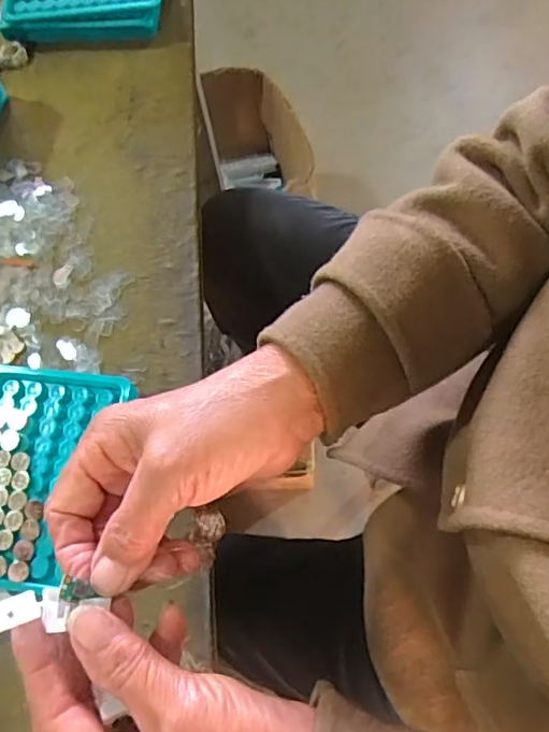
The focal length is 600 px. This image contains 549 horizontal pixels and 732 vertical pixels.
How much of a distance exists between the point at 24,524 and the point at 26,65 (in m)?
0.370

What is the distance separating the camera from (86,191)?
436mm

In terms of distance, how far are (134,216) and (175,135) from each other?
74mm

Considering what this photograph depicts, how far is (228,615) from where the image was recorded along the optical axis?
478 millimetres

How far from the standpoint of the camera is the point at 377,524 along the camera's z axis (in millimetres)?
431

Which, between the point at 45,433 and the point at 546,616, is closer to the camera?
the point at 546,616

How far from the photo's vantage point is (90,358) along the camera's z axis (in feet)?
1.298

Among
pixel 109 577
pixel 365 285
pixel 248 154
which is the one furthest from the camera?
pixel 248 154

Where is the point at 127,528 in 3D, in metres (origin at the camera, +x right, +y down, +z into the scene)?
(-0.059, 0.065, 0.238)

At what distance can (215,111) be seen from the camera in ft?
3.501

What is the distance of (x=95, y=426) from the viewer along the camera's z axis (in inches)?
10.21

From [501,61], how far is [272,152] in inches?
25.40

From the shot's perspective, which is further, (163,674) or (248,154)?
(248,154)

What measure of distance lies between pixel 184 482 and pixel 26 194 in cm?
30.0

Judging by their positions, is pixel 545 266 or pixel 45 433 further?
pixel 45 433

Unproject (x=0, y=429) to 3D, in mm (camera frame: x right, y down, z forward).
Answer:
(-168, 39, 360)

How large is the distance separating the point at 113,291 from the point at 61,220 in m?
0.072

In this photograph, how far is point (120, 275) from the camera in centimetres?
41.1

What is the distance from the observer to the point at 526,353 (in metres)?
0.276

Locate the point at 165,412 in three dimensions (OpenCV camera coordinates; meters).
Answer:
(-0.046, 0.020, 0.253)

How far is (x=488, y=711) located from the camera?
0.344m

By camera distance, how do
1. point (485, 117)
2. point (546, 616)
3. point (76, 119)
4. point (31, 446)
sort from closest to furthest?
point (546, 616)
point (31, 446)
point (76, 119)
point (485, 117)

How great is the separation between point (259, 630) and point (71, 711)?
0.280 m
